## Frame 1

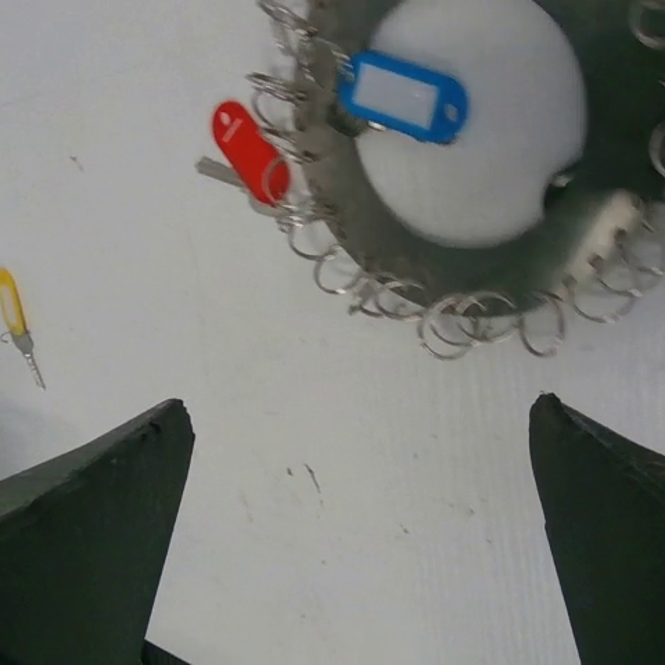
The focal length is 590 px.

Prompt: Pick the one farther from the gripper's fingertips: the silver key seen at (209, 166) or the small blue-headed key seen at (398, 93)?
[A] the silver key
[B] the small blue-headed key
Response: [A] the silver key

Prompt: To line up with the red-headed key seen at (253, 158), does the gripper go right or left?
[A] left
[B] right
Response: [A] left

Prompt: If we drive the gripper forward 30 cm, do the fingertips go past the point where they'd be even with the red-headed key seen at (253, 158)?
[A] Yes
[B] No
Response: [A] Yes

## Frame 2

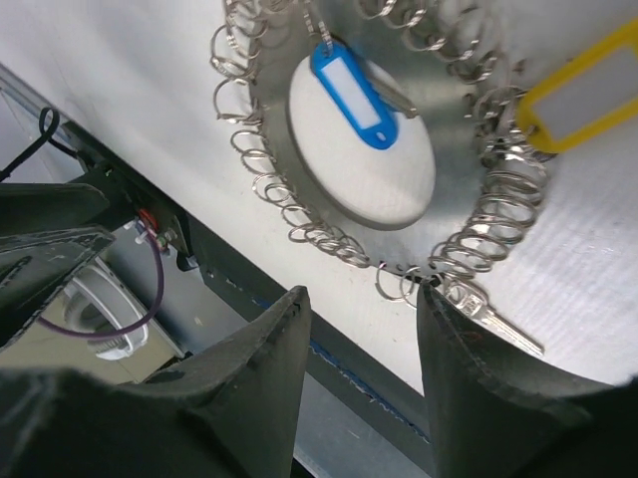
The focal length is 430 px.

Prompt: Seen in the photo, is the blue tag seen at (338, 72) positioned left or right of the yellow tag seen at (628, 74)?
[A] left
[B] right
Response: [A] left

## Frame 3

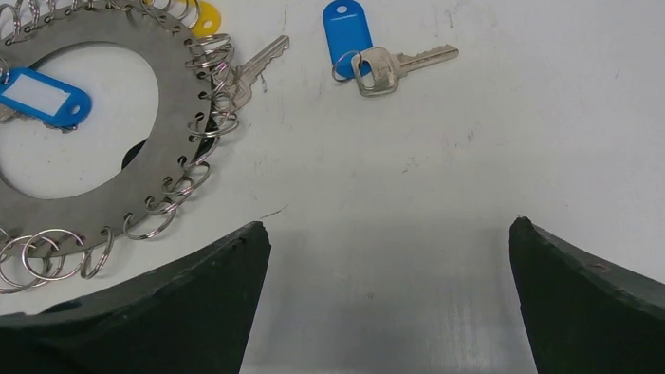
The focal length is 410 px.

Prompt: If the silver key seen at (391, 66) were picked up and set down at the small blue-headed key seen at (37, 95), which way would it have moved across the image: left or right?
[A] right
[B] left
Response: [B] left

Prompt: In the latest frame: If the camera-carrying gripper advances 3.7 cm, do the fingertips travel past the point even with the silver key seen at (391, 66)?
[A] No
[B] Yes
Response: [A] No

